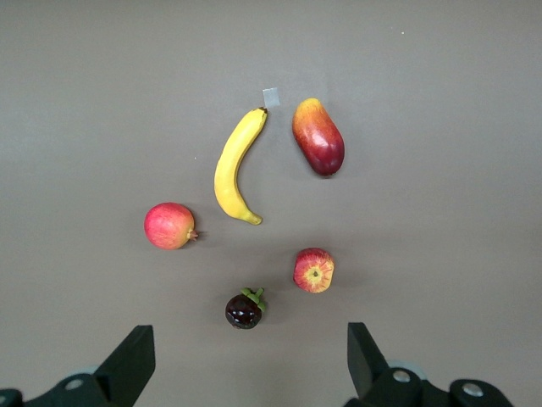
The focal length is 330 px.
Is the oblong red-yellow fruit at column 318, row 137 located left of the jaws in this frame? -> no
In the frame, is the apple left or right of the gripper jaws? -> right
Say the gripper slides left. Does it end up farther from the pomegranate? -> no
which direction should the gripper slide sideways so it gets farther from the dark mangosteen? -> right
Which way — left or right — should the gripper slide to line up with the banana? -> left
Quick one: in the image, is the dark mangosteen down or up from the banana? -> down
